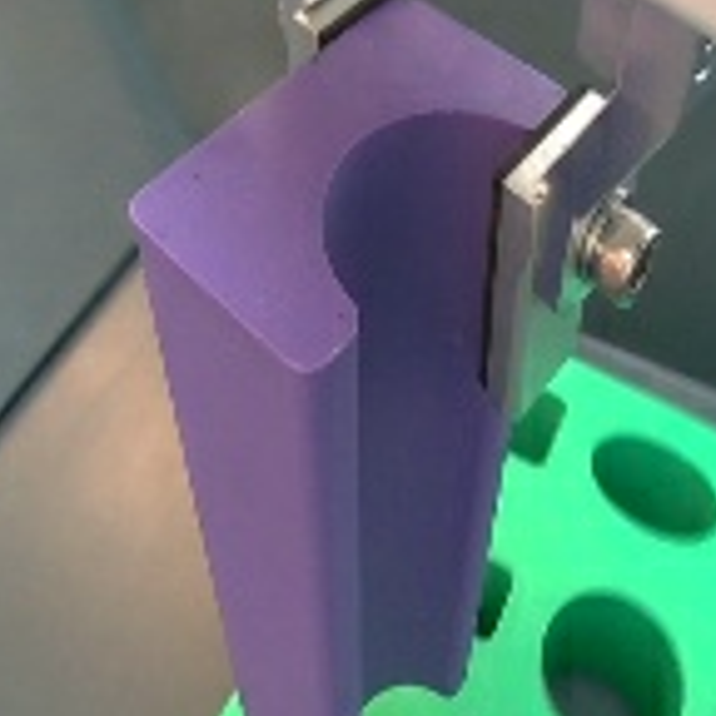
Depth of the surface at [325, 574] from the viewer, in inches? 4.8
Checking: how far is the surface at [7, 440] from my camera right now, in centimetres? 40.4
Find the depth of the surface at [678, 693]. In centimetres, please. 27.5
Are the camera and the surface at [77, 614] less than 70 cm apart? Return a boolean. True
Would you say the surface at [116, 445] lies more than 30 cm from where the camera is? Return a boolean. True
